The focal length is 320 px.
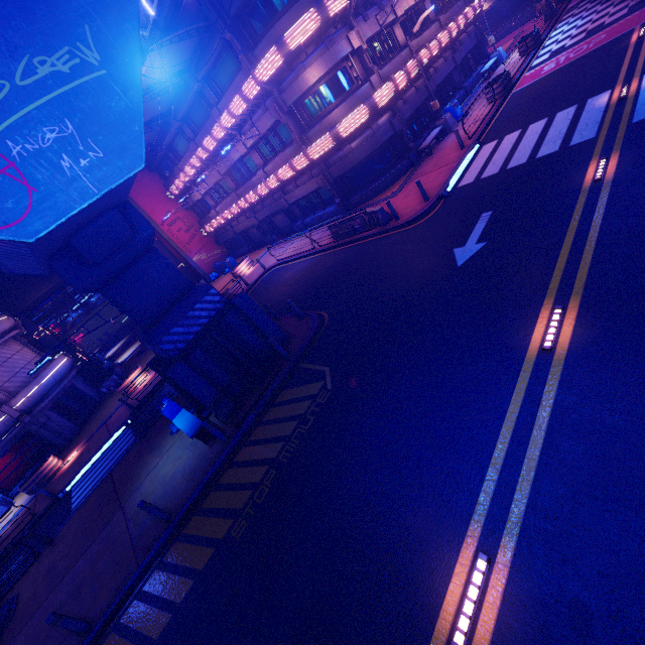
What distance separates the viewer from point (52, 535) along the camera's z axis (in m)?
14.3

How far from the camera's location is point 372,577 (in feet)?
17.8

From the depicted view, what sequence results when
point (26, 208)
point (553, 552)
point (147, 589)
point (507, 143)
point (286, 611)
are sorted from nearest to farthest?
point (553, 552) → point (286, 611) → point (26, 208) → point (147, 589) → point (507, 143)

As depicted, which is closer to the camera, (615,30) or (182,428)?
(182,428)

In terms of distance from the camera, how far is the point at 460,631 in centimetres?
428

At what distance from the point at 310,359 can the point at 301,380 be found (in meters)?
0.95

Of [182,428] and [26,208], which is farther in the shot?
[182,428]

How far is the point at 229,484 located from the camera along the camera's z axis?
9.45m

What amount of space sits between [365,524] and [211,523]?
4890mm

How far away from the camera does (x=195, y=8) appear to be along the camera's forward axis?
709 inches

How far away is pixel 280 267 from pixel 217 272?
53.1ft

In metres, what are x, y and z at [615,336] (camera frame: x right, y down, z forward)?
(5.29, 0.25, 5.82)

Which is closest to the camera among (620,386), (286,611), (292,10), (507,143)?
(620,386)

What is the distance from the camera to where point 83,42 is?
295 inches

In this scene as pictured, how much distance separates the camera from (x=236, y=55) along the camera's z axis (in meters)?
18.6

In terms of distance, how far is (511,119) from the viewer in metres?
16.5

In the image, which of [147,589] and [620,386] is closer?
[620,386]

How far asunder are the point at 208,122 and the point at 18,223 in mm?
20512

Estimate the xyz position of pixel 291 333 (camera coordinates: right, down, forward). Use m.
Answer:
(-1.31, 0.45, 13.77)

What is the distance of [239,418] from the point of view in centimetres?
1136

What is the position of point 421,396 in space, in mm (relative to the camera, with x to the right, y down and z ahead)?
(2304, 1719, 7484)

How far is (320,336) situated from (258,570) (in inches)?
294

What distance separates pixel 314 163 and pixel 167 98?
1181cm
